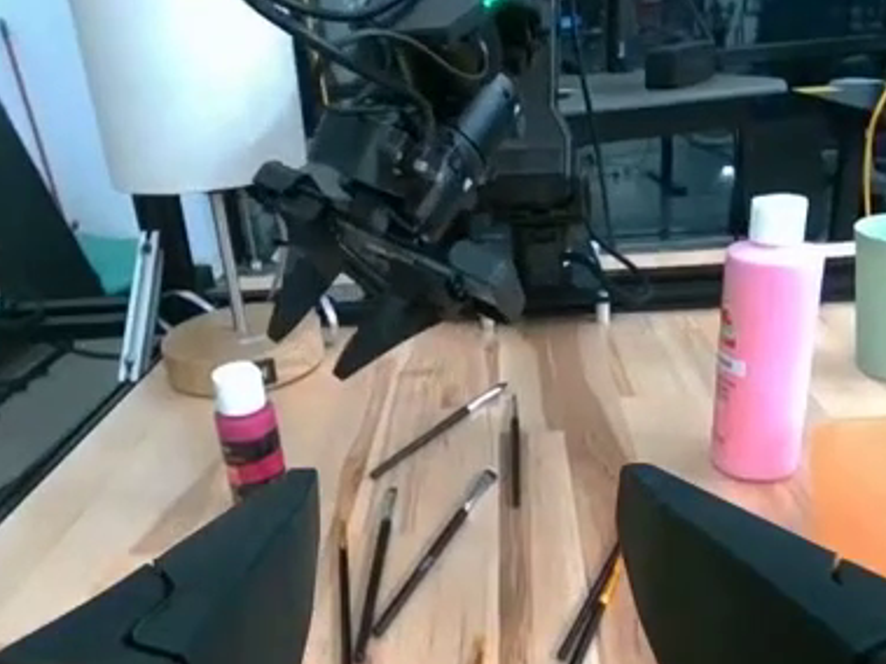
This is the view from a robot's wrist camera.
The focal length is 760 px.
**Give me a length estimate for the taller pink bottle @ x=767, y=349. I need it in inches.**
Maybe 6.5 inches.

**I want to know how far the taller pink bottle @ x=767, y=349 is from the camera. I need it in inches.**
The camera is 16.2 inches from the taller pink bottle @ x=767, y=349.

